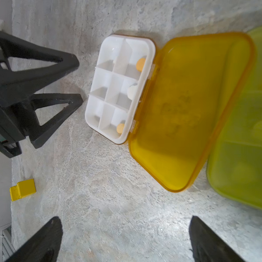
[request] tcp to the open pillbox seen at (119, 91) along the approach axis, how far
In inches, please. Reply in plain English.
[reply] In the gripper's forward direction, the gap from the tips to the open pillbox seen at (119, 91) measures 4.4 inches.
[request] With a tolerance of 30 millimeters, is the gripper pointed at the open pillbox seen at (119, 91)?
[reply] Nope.
